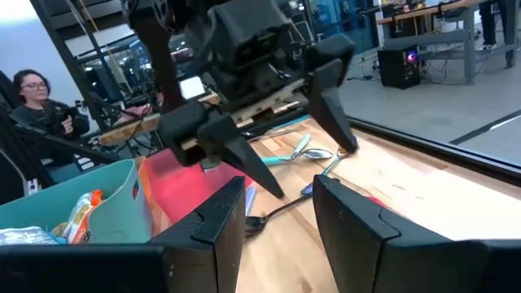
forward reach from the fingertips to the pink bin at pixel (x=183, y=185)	30.2 centimetres.
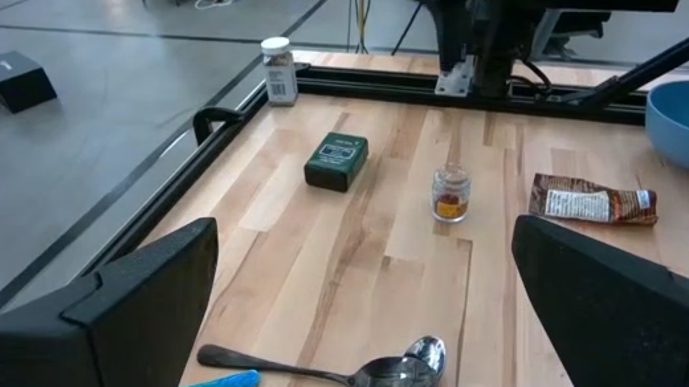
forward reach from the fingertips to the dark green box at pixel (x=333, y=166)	40.1 centimetres.
